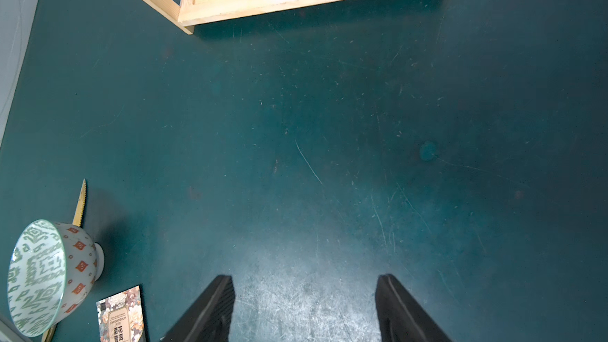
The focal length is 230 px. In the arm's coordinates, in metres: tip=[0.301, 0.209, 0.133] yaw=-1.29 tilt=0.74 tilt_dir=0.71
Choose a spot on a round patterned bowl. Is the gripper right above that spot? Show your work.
Round patterned bowl: pixel (45, 286)
Spot straight below the gripper: (349, 247)
Gap right in the picture: about -0.378 m
Gap up in the picture: about -0.063 m
Picture right, in the arm's axes = (cos(yaw), sin(yaw)) = (cos(-1.29), sin(-1.29)) = (0.277, -0.961)
Picture up, in the arm's axes = (-sin(yaw), cos(yaw)) = (0.961, 0.277)
Move = gap right * picture right + gap up * picture up = -0.378 * (0.277, -0.961) + (-0.063) * (0.961, 0.277) = (-0.165, 0.346) m
Target = tip + move = (0.301, 0.209) + (-0.165, 0.346) = (0.136, 0.555) m
Length of the move = sqrt((-0.165)^2 + 0.346^2) = 0.383 m
Lined up (within 0.02 m)? 0.383 >= 0.02, so no
